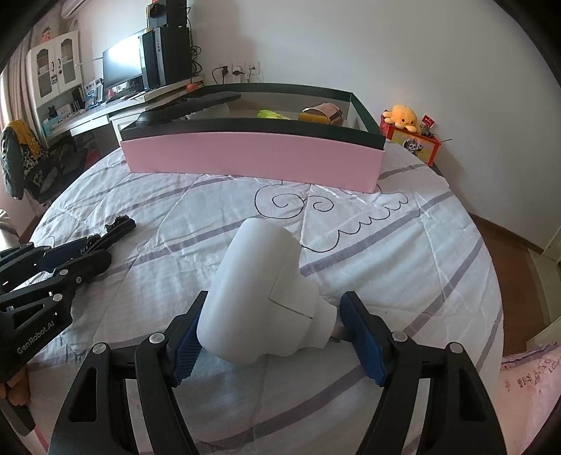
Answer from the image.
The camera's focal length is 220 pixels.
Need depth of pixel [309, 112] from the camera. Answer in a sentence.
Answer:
The depth of pixel [309, 112] is 230 millimeters.
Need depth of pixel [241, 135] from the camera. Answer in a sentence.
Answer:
The depth of pixel [241, 135] is 169 millimeters.
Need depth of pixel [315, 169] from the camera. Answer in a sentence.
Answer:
The depth of pixel [315, 169] is 182 millimeters.
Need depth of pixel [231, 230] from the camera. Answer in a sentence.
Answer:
The depth of pixel [231, 230] is 152 millimeters.
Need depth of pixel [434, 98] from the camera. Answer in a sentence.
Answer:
The depth of pixel [434, 98] is 780 millimeters.
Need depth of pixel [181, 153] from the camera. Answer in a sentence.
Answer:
The depth of pixel [181, 153] is 190 millimeters.
